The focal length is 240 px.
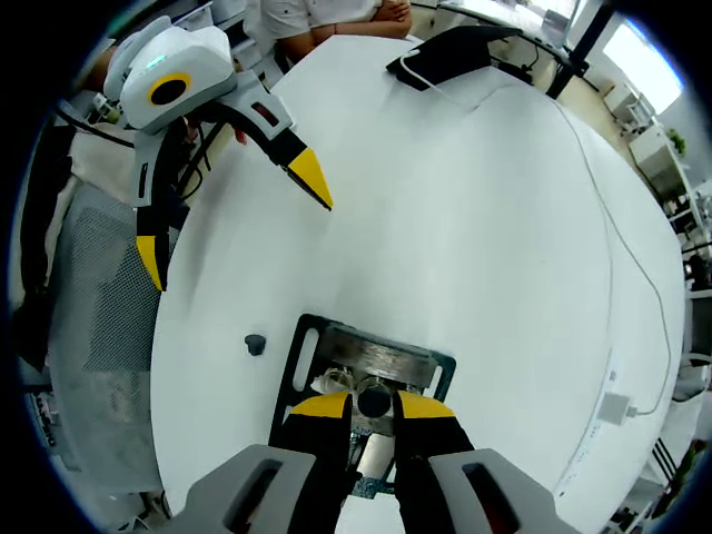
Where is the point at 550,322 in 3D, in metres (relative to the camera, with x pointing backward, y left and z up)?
(-0.190, -0.189, -0.041)

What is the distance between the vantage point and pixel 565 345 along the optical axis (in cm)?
18.6

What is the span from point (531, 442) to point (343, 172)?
35.5 centimetres

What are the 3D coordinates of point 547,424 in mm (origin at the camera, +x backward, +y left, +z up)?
(-173, -204, -161)

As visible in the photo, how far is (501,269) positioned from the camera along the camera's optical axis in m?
0.20

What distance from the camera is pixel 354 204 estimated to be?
20.7 centimetres

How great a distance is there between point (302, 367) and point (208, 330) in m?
0.10

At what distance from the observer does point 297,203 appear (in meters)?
0.21

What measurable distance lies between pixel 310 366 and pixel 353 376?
0.06 m

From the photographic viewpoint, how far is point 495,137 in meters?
0.22

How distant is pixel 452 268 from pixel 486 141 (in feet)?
0.57

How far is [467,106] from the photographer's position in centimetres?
23.1

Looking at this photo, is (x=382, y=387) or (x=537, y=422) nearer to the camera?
(x=382, y=387)

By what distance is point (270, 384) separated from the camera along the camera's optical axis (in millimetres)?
183

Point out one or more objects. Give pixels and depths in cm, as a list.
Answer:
- dark rubber stopper (374, 395): 12.0 cm
- dark vise (333, 344): 14.7 cm

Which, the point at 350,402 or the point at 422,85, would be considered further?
the point at 422,85

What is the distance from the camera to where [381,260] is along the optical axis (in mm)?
199

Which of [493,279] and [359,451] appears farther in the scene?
[493,279]
